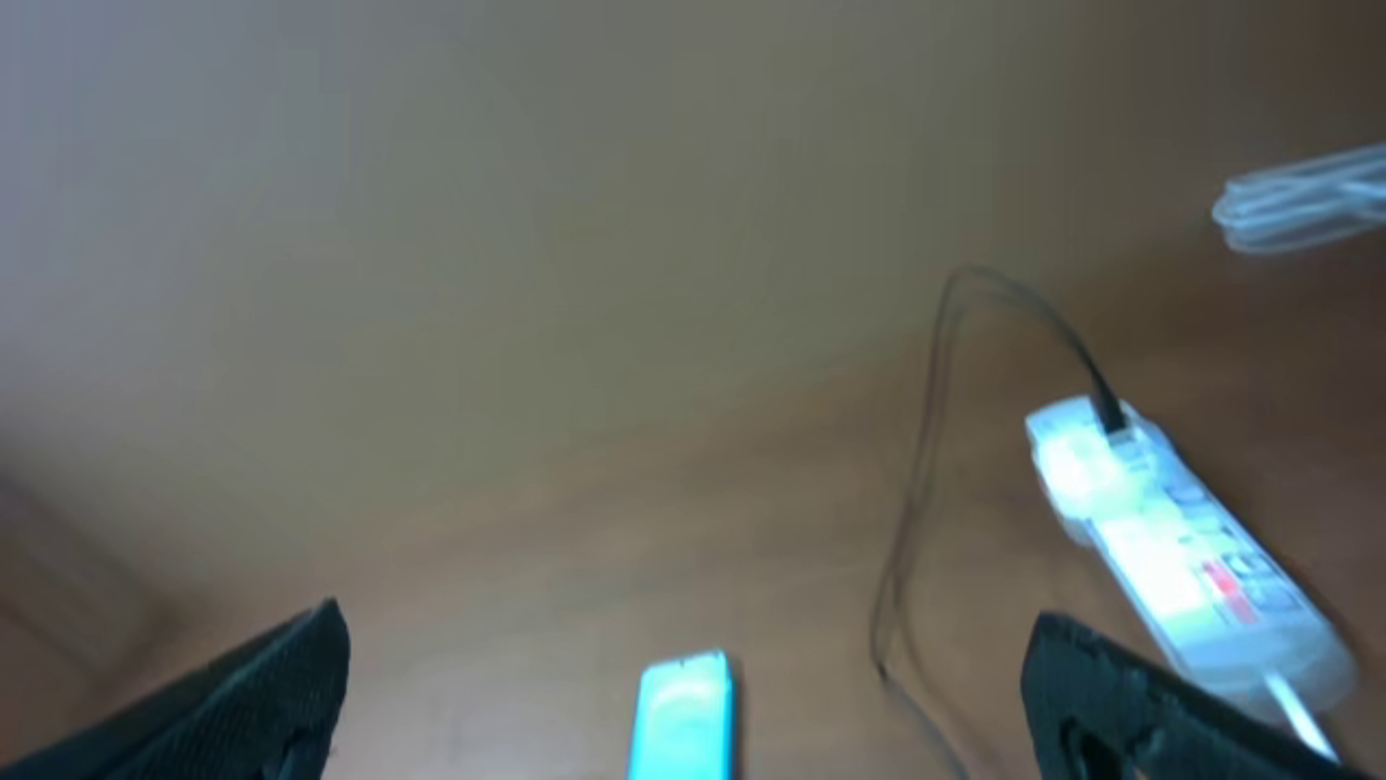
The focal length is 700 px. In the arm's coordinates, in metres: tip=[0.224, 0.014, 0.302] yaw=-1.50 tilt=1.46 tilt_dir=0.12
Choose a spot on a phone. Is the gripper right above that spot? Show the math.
Phone: pixel (685, 705)
Where the gripper would land: below the image
Error right in the image ~ -0.145 m
Error up in the image ~ 0.223 m
Image right, in the arm's axes = (cos(yaw), sin(yaw)) = (cos(-1.50), sin(-1.50)) = (0.071, -0.997)
Image up, in the arm's axes = (-sin(yaw), cos(yaw)) = (0.997, 0.071)
Move = error right * image right + error up * image up = -0.145 * (0.071, -0.997) + 0.223 * (0.997, 0.071) = (0.212, 0.160) m
New position = tip + move = (0.224, 0.014) + (0.212, 0.160) = (0.436, 0.174) m
Length of the move = sqrt(0.212**2 + 0.160**2) = 0.266 m
Lined up (within 0.02 m)? 0.266 >= 0.02, so no
